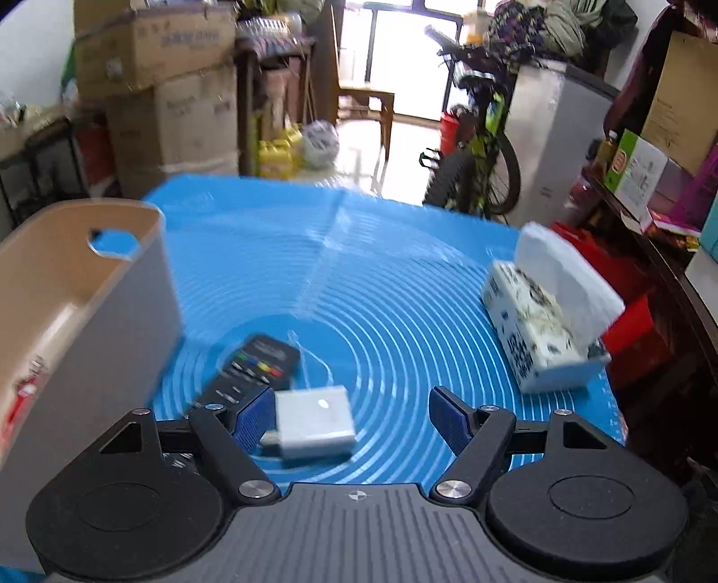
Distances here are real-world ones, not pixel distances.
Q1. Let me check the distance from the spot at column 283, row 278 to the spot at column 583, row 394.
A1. Looks like 33.2 centimetres.

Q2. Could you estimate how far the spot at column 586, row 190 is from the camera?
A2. It's about 92.9 centimetres away.

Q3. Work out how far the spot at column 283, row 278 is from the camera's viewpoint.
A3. 34.5 centimetres, roughly.

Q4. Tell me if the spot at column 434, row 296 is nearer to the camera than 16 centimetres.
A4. no

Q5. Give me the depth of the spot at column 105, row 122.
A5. Approximately 69.6 centimetres.

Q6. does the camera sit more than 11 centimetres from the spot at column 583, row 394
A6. yes

